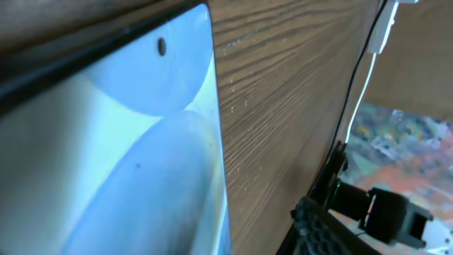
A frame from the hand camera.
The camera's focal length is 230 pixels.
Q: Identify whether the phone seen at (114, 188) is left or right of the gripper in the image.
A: left
